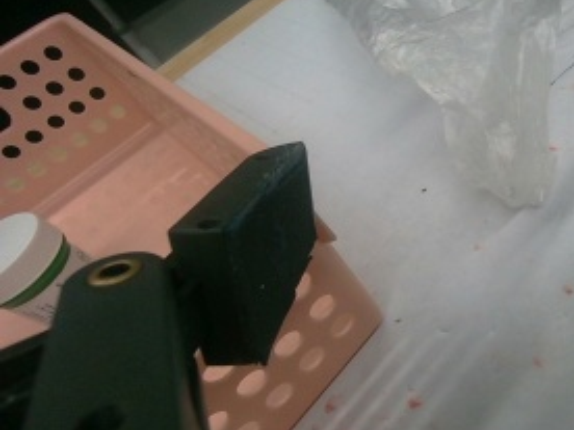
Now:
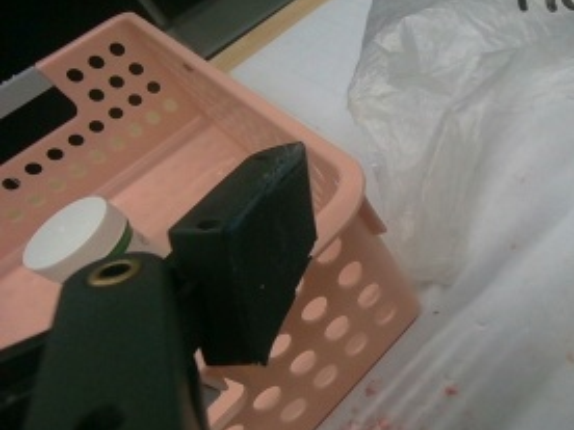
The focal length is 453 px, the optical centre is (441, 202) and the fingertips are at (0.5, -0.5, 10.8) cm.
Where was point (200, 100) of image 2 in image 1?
[149, 106]
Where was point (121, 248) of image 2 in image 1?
[57, 266]
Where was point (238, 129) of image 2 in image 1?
[191, 136]
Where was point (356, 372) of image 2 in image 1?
[314, 389]
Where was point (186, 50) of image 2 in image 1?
[126, 54]
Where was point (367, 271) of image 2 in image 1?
[317, 282]
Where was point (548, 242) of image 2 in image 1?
[512, 241]
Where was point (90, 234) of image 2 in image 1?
[19, 253]
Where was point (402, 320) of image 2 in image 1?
[362, 331]
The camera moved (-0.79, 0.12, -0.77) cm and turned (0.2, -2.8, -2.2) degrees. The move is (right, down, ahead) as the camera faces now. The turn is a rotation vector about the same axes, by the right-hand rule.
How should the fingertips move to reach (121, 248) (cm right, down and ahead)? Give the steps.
In image 1: (57, 266)
Lens distortion: small
Without the rotation = (57, 266) rotated by (-0.2, 2.8, 2.2) degrees = (91, 251)
Shift in x = 91 − 121 = -30 px
Pixels from centre = 91 − 441 = -350 px
Depth = (focal length × move right − pixels from centre × move ahead) ÷ shift = (453 × (-0.79) − (-350) × (-0.77)) ÷ (-30) = (-357.87 − 269.5) ÷ (-30) = -627.37 ÷ (-30) = 20.9 cm
Right of the camera = (x − centre x) × depth ÷ focal length = (121 − 441) × 20.9 ÷ 453 = -14.8 cm
Down from the camera = (y − centre y) × depth ÷ focal length = (248 − 202) × 20.9 ÷ 453 = 2.1 cm
Offset = (right, down, depth) − fingertips = (-14.8, 2.1, 20.9) − (0.5, -0.5, 10.8) = (-15.3, 2.6, 10.1) cm
If I closed now, would that point be between the fingertips? no
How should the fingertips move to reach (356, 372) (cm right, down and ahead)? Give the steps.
In image 1: (314, 389)
Lens distortion: small
Without the rotation = (314, 389) rotated by (-0.2, 2.8, 2.2) degrees = (330, 384)
Shift in x = 330 − 356 = -26 px
Pixels from centre = 330 − 441 = -111 px
Depth = (focal length × move right − pixels from centre × move ahead) ÷ shift = (453 × (-0.79) − (-111) × (-0.77)) ÷ (-26) = (-357.87 − 85.47) ÷ (-26) = -443.34 ÷ (-26) = 17.1 cm
Right of the camera = (x − centre x) × depth ÷ focal length = (356 − 441) × 17.1 ÷ 453 = -3.2 cm
Down from the camera = (y − centre y) × depth ÷ focal length = (372 − 202) × 17.1 ÷ 453 = 6.4 cm
Offset = (right, down, depth) − fingertips = (-3.2, 6.4, 17.1) − (0.5, -0.5, 10.8) = (-3.7, 6.9, 6.3) cm
If I closed now, would that point be between the fingertips? no
